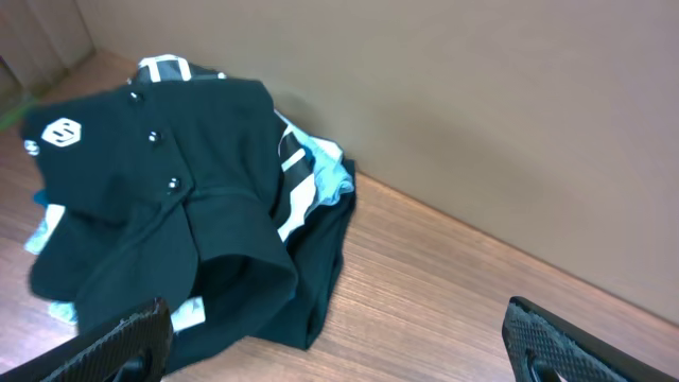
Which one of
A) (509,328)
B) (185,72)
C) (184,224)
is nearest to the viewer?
(509,328)

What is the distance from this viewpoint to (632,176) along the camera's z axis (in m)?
0.325

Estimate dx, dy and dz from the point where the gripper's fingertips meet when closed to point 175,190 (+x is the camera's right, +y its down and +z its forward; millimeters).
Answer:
(-124, -35, 167)

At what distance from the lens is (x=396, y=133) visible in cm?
40.5

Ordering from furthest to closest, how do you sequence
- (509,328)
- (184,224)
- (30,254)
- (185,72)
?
(30,254) → (185,72) → (184,224) → (509,328)

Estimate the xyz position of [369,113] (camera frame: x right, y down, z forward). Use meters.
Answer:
(0.034, -0.091, 0.394)

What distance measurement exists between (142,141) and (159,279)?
108mm

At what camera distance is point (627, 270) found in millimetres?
465

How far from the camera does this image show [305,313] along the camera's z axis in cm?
38.1

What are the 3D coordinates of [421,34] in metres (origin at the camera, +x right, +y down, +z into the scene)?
(0.069, -0.134, 0.291)

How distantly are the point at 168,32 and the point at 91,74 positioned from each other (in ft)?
0.540

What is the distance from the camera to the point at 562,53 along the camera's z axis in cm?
25.7

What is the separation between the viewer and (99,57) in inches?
20.05

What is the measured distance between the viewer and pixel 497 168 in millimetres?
389

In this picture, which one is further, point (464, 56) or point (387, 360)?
point (387, 360)

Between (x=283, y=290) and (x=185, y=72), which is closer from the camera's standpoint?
(x=283, y=290)

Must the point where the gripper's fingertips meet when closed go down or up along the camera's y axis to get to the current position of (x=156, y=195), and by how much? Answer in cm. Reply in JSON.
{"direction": "up", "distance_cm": 3.1}

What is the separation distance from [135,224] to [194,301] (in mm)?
81

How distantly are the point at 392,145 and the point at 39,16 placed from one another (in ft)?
1.540

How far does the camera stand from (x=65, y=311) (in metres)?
0.314

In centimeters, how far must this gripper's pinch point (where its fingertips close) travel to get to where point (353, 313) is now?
35.4

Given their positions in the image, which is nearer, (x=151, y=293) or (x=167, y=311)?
(x=167, y=311)

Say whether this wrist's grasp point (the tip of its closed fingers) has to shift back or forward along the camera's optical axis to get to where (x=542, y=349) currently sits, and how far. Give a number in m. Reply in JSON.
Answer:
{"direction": "back", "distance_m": 0.017}

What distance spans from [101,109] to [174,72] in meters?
0.085

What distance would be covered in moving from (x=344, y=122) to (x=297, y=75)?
0.079 m

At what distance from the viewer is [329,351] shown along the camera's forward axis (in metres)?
0.401

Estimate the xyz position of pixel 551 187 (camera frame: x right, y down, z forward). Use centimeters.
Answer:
(23.5, -0.6, 38.1)
